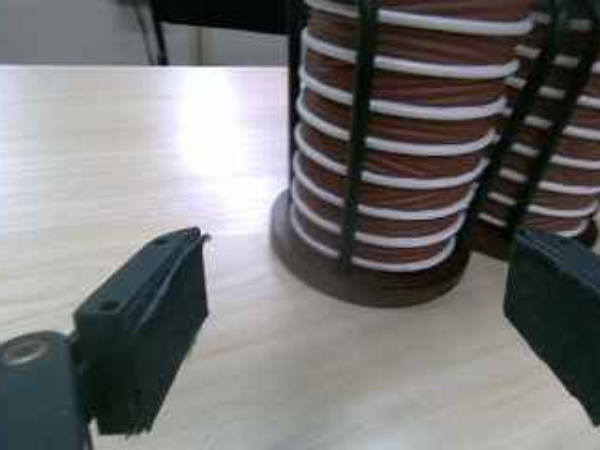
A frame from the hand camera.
Of point (319, 36) and point (30, 237), the one in front from the camera's view is point (319, 36).
Of point (207, 203) and point (270, 72), the one in front from the camera's view is point (207, 203).
Of point (599, 90) and point (134, 216), the one in front from the camera's view is point (599, 90).
